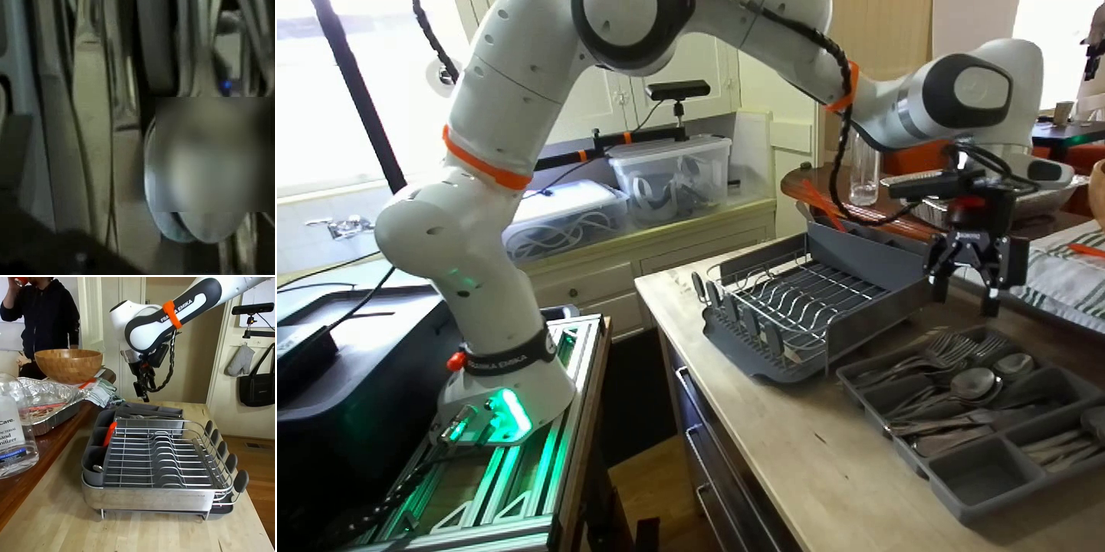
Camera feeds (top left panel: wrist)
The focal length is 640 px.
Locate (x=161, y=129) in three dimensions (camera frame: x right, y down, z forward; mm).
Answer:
(11, -4, 302)

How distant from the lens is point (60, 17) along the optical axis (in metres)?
0.298

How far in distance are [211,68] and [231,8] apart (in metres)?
0.031

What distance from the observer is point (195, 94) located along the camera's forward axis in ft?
0.985

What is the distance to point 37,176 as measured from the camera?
314mm

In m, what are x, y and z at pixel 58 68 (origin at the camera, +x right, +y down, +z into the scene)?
(-0.037, -0.033, 0.300)

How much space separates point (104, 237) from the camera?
1.050 feet

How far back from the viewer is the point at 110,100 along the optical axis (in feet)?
1.004

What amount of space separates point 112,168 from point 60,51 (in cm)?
6.2

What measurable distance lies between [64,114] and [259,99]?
91mm

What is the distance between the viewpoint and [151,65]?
30.2 centimetres

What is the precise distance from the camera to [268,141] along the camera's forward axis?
29.2 centimetres

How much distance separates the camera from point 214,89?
0.979 feet

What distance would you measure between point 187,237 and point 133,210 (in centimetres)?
2.9

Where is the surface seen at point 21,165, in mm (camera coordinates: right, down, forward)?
(-24, 6, 130)

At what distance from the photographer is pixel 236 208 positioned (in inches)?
11.55
